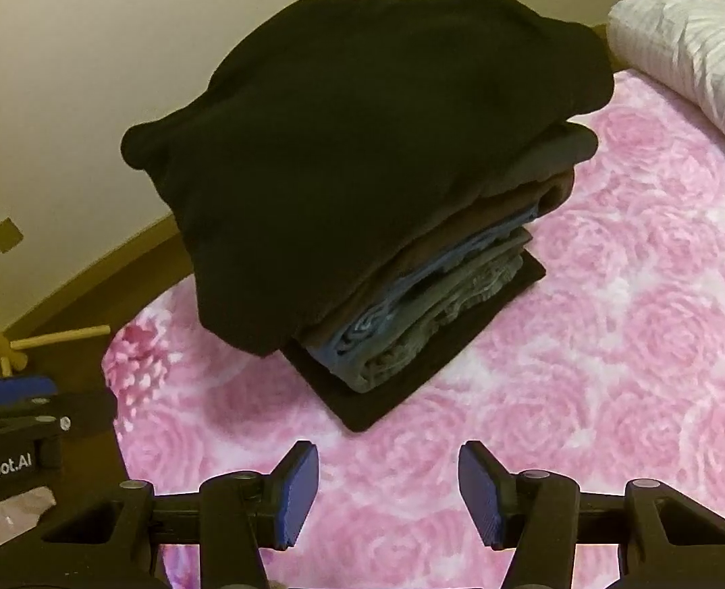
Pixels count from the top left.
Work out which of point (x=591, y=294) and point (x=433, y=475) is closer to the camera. point (x=433, y=475)
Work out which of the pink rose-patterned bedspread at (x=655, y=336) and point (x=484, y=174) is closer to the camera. point (x=484, y=174)
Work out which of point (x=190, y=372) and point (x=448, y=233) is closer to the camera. point (x=448, y=233)
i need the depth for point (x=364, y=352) 398 mm
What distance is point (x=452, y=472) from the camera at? 417 mm
